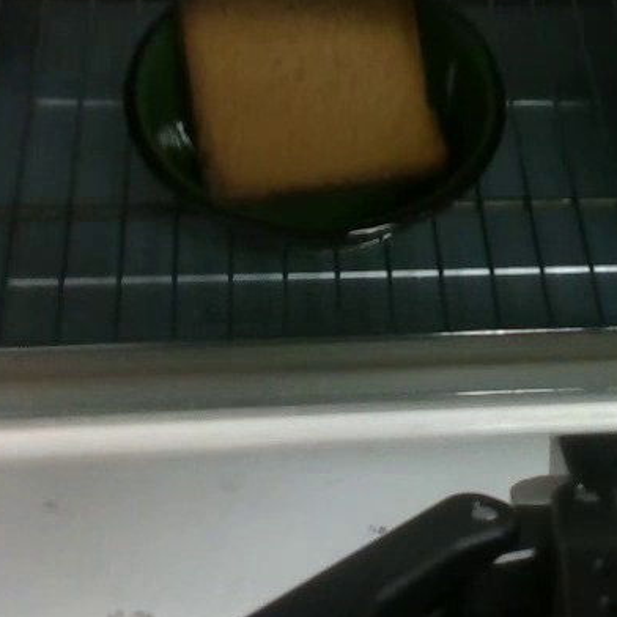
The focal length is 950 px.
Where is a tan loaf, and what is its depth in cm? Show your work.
Position in the image: (298, 14)
Edge pixels: (187, 64), (416, 32)
Size in the image = √((416 - 187)² + (64 - 32)²) = 231 px
Actual size ≈ 9.6 cm
Depth = focal length × actual size / size in the image = 950 × 9.6 / 231 = 39.5 cm
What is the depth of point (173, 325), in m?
0.429
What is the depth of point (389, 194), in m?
0.400
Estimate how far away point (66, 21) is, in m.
0.509
